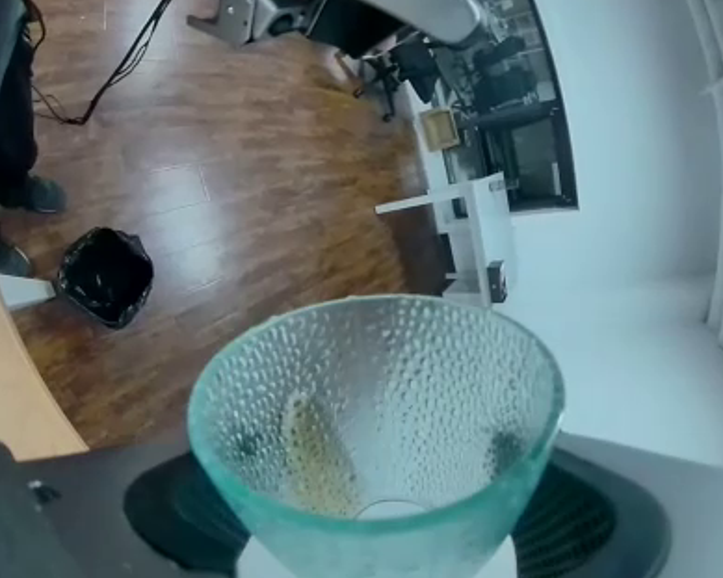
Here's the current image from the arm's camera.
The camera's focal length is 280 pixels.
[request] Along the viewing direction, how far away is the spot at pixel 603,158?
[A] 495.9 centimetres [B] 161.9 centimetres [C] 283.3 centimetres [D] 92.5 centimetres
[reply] B
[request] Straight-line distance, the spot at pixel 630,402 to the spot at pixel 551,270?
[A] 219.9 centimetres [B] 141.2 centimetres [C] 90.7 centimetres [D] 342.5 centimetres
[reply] B
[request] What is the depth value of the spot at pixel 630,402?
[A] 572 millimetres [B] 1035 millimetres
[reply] B
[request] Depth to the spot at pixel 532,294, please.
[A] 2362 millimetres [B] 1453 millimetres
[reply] A
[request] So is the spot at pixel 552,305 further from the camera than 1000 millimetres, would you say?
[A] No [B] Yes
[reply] B
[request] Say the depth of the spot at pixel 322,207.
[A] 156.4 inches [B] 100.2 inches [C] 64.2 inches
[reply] C
